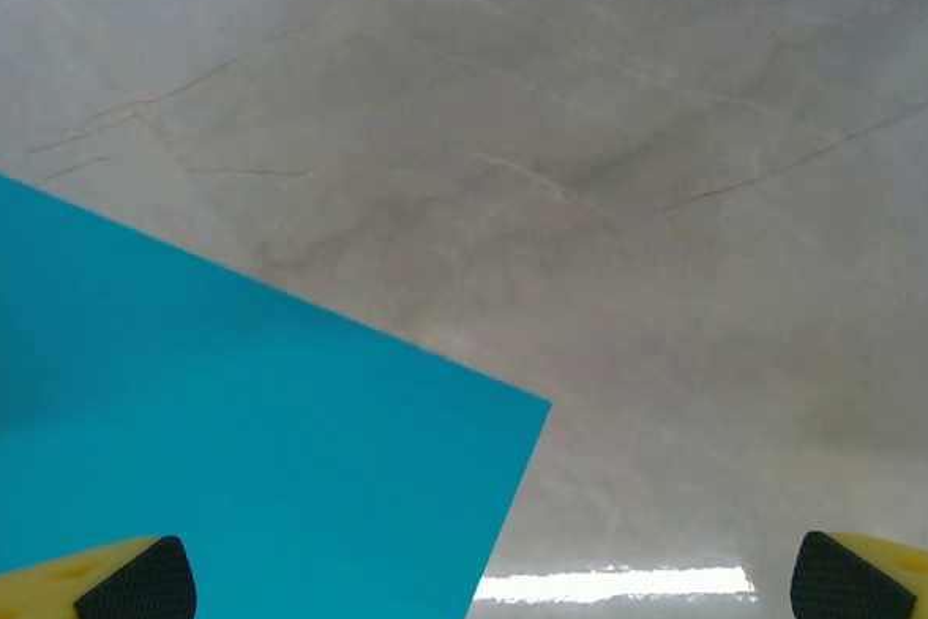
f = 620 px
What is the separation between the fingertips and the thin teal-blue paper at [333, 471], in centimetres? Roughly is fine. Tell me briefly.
The gap is 5 centimeters.
